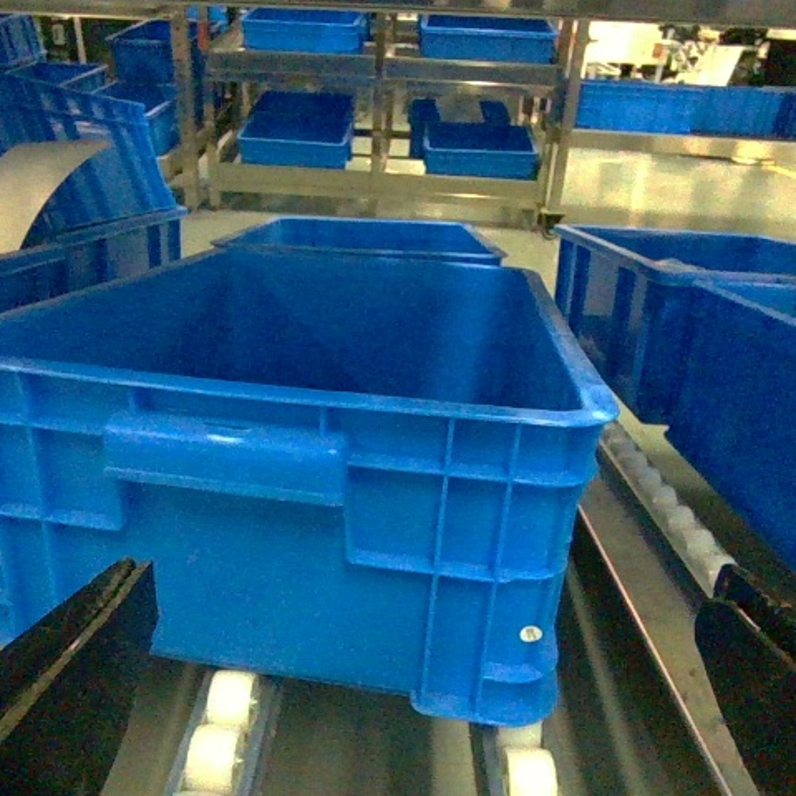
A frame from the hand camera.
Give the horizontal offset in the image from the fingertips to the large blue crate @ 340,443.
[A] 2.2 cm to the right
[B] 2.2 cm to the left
[B]

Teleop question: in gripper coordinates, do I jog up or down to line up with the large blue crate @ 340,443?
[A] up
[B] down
[B]

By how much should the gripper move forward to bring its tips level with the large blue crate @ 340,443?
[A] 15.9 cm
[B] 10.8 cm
[A]

